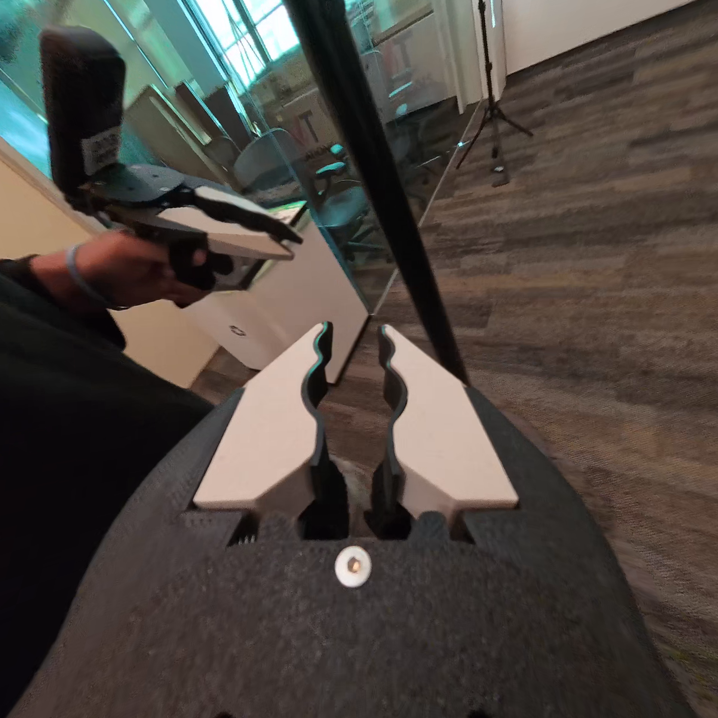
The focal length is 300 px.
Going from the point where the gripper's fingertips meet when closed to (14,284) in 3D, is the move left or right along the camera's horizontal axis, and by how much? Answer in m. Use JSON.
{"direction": "left", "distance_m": 0.299}

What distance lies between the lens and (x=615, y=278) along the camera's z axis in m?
1.33

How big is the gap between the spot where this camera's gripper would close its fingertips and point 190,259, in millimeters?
179

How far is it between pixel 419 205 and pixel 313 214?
4.417 feet

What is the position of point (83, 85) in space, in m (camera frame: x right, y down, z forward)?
(-0.172, -0.171, 0.188)

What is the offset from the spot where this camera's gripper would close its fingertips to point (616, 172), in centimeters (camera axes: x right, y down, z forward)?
(145.0, -103.8, 154.6)

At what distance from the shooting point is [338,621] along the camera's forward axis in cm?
4.4

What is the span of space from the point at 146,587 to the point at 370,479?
4.335 feet

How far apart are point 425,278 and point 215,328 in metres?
1.51

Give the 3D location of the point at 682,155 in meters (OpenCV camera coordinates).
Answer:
(1.677, -1.053, 1.561)

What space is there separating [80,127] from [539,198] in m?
2.25

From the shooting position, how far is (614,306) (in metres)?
1.25

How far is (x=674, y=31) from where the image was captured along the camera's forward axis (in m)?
2.29

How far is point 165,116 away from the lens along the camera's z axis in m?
3.43

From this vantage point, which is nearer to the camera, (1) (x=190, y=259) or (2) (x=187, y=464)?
(2) (x=187, y=464)

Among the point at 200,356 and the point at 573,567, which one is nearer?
the point at 573,567

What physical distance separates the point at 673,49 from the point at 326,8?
353.4 centimetres

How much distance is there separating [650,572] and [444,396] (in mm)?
1160

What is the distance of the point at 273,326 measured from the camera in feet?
4.37

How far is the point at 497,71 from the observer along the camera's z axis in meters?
2.83

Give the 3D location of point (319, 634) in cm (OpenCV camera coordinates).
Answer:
(-0.6, 3.9, 4.3)

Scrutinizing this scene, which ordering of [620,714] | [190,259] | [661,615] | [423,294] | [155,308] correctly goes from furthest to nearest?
[155,308] → [661,615] → [423,294] → [190,259] → [620,714]

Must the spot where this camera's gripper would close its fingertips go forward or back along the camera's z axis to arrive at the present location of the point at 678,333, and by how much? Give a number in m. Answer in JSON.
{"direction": "forward", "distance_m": 0.941}

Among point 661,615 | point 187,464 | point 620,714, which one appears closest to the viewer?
point 620,714

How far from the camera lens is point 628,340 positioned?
1.15 m

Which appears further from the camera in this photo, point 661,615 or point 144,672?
point 661,615

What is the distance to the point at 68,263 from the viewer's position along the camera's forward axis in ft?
0.87
